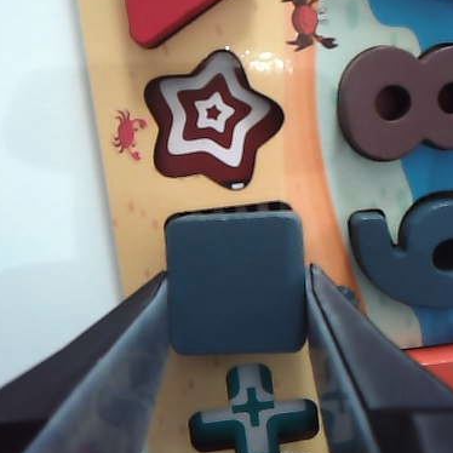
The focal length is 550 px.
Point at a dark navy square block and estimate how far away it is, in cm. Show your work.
Location: (235, 265)
Edges: (234, 212), (238, 351)
Span in pixels = sqrt((238 - 234)^2 + (351 - 212)^2) = 139 px
Physical span: about 3.1 cm
Depth = focal length * physical span / span in pixels = 550 * 3.1 / 139 = 12.3 cm
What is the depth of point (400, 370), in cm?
7.5
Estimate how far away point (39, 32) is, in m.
0.131
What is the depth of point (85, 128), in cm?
13.6
